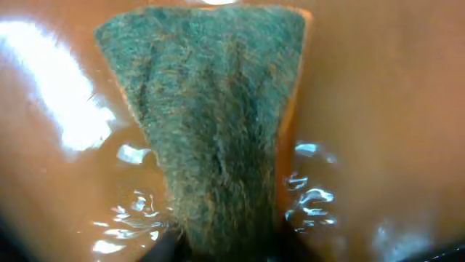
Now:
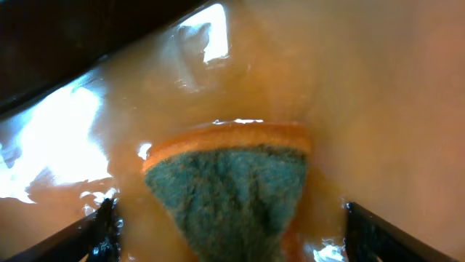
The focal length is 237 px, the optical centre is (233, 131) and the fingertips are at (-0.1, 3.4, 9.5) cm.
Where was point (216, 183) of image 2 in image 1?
[183, 45]
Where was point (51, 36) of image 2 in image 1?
out of view
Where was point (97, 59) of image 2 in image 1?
out of view
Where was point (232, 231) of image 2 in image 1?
[200, 106]
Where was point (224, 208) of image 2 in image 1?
[193, 79]
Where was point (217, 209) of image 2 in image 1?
[183, 78]
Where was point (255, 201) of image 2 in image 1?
[236, 79]
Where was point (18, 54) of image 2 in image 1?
out of view
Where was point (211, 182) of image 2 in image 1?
[176, 42]
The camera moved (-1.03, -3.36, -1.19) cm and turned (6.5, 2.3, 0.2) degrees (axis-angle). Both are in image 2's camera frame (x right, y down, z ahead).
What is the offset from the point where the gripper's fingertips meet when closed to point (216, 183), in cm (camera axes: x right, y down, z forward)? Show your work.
Same point in image 1: (183, 45)
Lens distortion: small
Without the rotation = (183, 45) rotated by (-6.5, -2.3, -0.2) degrees = (175, 74)
Disparity in y = 74 - 183 = -109 px
Pixels from centre = 74 - 131 = -57 px
Depth = (focal length * move down - pixels from centre * move ahead) / disparity = (237 * (-3.36) - (-57) * (-1.19)) / (-109) = (-796.32 - 67.83) / (-109) = -864.15 / (-109) = 7.9 cm
Right of the camera = (x - centre x) * depth / focal length = (216 - 233) * 7.9 / 237 = -0.6 cm
Down from the camera = (y - centre y) * depth / focal length = (183 - 131) * 7.9 / 237 = 1.7 cm
From the fingertips = (right, down, depth) - fingertips = (-0.6, 1.7, 7.9) - (-0.1, 3.4, 9.5) = (-0.5, -1.7, -1.6) cm
Would the fingertips close on that exact spot? no
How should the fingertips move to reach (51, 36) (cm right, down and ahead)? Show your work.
Same point in image 1: out of view, so can't triangulate
Depth ~ 7.8 cm
Right of the camera = (x - centre x) * depth / focal length = (51 - 233) * 7.8 / 237 = -6.0 cm
Down from the camera = (y - centre y) * depth / focal length = (36 - 131) * 7.8 / 237 = -3.1 cm
From the fingertips = (right, down, depth) - fingertips = (-6.0, -3.1, 7.8) - (-0.1, 3.4, 9.5) = (-5.9, -6.5, -1.7) cm
Would the fingertips close on that exact spot? no
